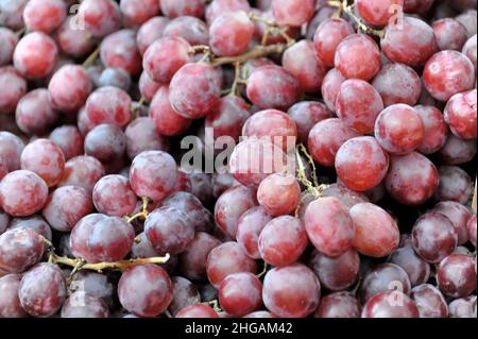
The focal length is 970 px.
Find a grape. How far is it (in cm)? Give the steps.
Pixel: (329, 226)
Edges: (319, 199), (340, 254)
Apparent span = sqrt((340 - 319)**2 + (254 - 199)**2) = 59 px
Real span ~ 2.4 cm
Depth = focal length * real span / apparent span = 970 * 2.4 / 59 = 39.5 cm
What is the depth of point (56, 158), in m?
0.462
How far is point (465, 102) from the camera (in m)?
0.425
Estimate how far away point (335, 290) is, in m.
0.406
